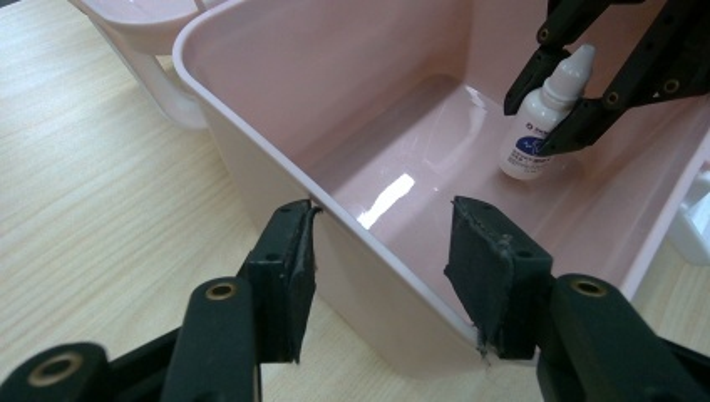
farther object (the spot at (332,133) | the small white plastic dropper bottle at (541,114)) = spot at (332,133)
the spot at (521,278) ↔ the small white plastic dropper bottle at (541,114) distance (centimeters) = 16.2
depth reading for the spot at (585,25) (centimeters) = 18.5
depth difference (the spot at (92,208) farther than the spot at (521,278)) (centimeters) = 15.9
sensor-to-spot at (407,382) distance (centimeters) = 19.0
